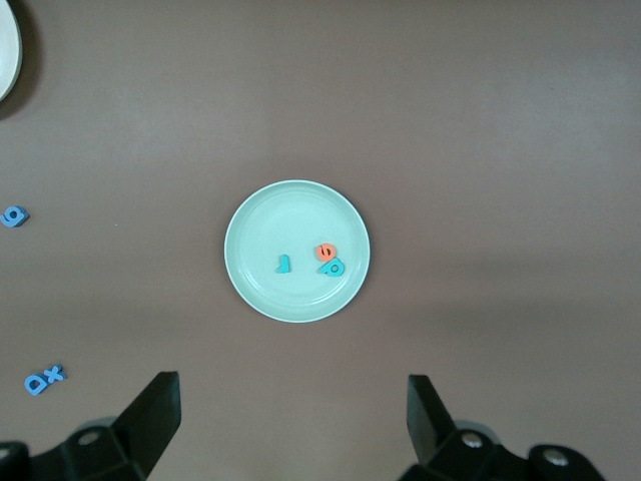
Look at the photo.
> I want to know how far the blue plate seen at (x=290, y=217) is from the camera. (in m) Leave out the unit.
0.543
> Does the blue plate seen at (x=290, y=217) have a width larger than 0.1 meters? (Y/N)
Y
